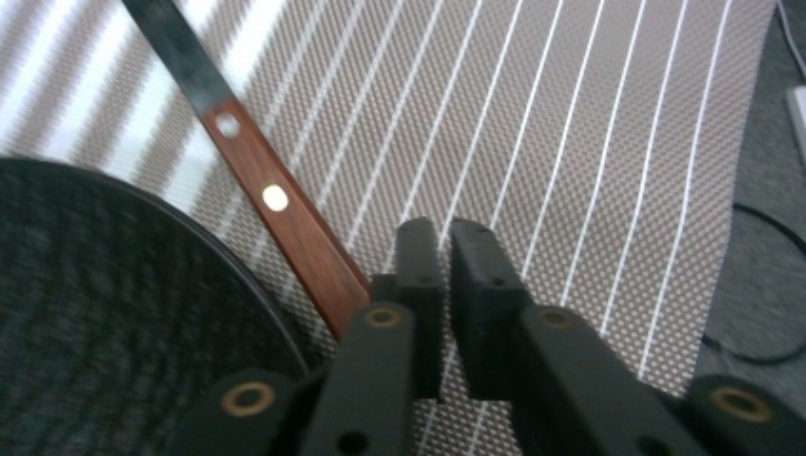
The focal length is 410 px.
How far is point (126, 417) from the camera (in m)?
0.11
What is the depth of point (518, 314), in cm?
7.3
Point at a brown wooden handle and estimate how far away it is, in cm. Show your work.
Location: (331, 278)
Edge pixels: (268, 227), (308, 202)
Span in the image = sqrt((308 - 268)^2 + (227 - 202)^2) = 47 px
True span ≈ 1.3 cm
Depth = focal length * true span / span in the image = 410 * 1.3 / 47 = 11.3 cm
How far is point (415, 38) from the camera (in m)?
0.14
